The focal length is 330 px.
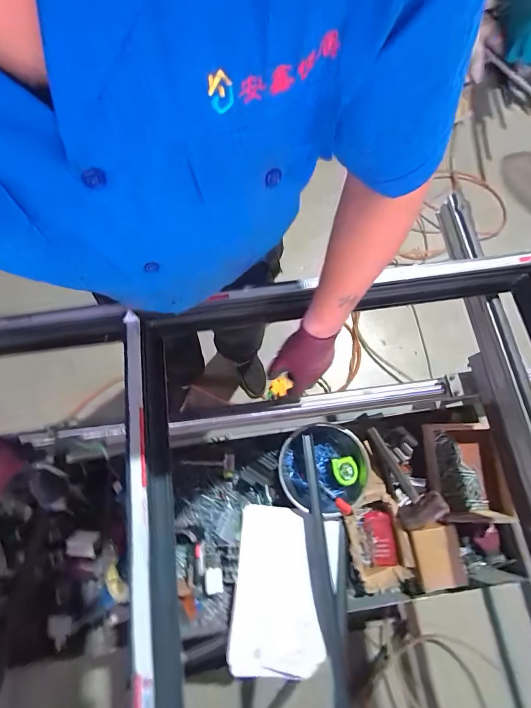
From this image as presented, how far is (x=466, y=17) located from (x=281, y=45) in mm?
134

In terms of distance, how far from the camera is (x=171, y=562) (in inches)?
19.56

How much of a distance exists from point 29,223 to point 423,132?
33.7cm

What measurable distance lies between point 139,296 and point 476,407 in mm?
873

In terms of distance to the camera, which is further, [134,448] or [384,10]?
[134,448]

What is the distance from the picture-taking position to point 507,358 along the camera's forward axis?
0.62 m

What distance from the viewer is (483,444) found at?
0.80 m

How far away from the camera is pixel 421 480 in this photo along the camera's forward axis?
2.671ft

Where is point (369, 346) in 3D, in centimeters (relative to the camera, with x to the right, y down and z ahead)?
(53.0, -3.9, 165.8)

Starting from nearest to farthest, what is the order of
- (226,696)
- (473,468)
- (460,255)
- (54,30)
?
(54,30)
(460,255)
(473,468)
(226,696)

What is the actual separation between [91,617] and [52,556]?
0.16m

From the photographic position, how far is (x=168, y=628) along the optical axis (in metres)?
0.47

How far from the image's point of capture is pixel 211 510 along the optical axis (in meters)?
0.81

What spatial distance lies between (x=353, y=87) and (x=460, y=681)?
180.7 cm

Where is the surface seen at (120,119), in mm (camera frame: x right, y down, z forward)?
(-87, -141, 195)

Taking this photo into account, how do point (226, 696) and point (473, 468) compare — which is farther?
point (226, 696)

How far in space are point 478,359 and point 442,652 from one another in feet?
4.21

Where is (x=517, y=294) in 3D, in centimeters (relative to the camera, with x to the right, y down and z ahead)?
(49.3, -11.7, 63.6)

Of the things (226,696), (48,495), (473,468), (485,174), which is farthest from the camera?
(485,174)

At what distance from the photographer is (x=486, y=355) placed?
663 millimetres

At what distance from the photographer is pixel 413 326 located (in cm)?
163.6

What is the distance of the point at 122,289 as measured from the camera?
15.20 inches

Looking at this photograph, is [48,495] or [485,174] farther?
[485,174]
